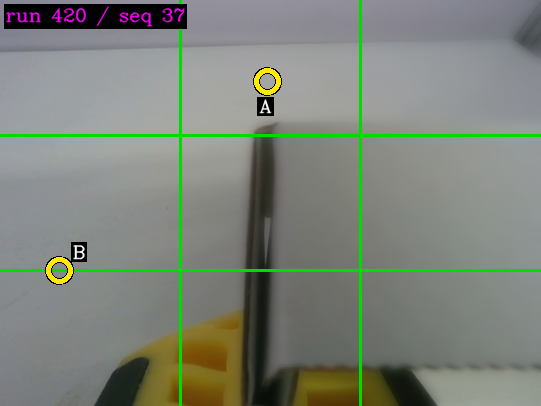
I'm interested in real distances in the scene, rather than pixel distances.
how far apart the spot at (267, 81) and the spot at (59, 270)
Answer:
30.6 centimeters
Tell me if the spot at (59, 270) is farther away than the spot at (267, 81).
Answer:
no
